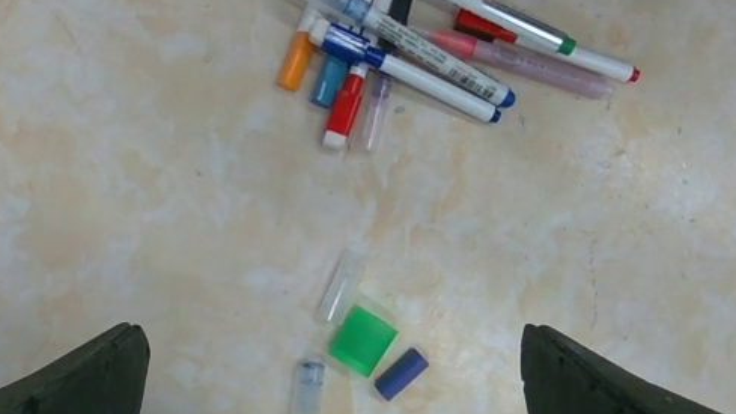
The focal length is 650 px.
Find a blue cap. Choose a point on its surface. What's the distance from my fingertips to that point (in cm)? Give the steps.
Where the fingertips would meet: at (331, 343), depth ~ 14.9 cm
Blue cap: at (402, 372), depth ~ 34.9 cm
Ahead = object depth - fingertip depth = 34.9 - 14.9 = 20.0 cm
Right of the fingertips ~ 3.8 cm
Down from the fingertips ~ 4.2 cm
Total distance = sqrt(ahead**2 + right**2 + down**2) = sqrt(20.0**2 + 3.8**2 + 4.2**2) = 20.8 cm
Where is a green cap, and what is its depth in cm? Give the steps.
Pixel: (361, 340)
Edge pixels: (347, 365), (377, 316)
Apparent span = sqrt((377 - 347)**2 + (365 - 316)**2) = 57 px
Physical span ~ 3.0 cm
Distance = focal length * physical span / apparent span = 650 * 3.0 / 57 = 34.2 cm
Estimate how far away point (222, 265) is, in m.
0.356
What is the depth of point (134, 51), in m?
0.356
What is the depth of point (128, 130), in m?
0.356
